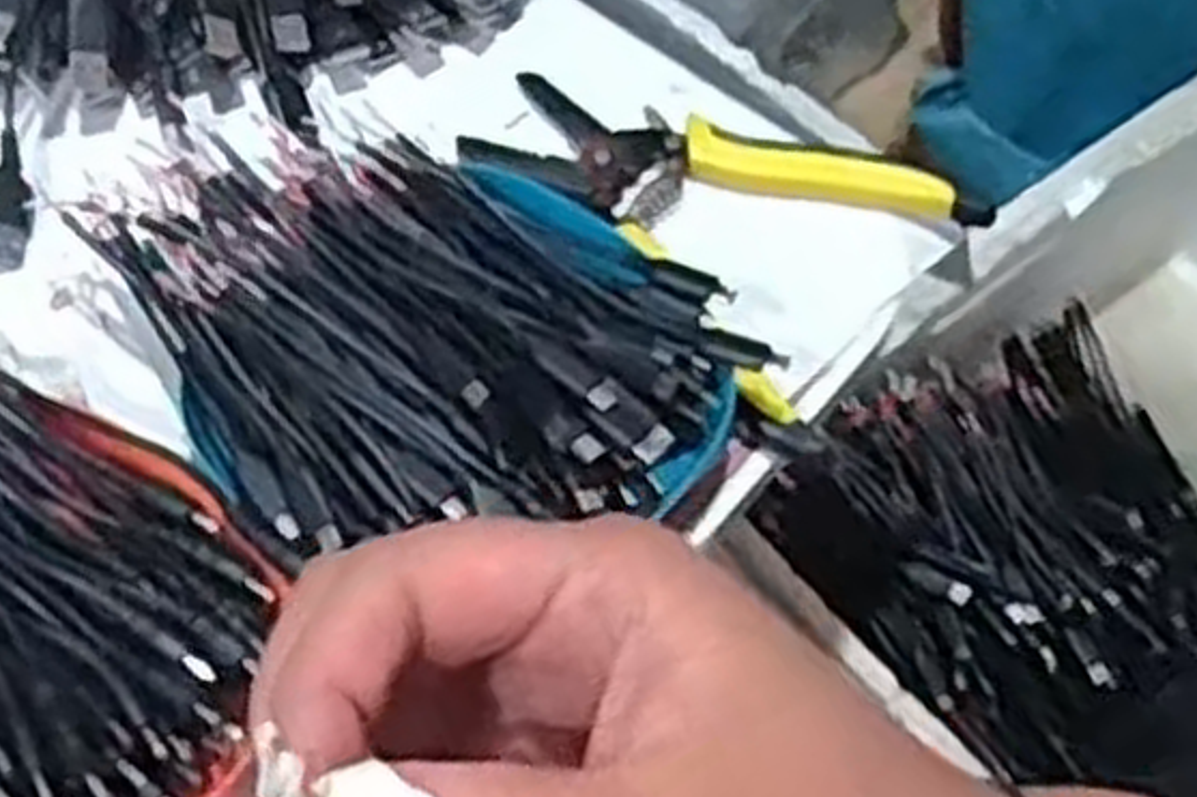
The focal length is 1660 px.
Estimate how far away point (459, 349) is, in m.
0.462
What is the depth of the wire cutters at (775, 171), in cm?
54.0
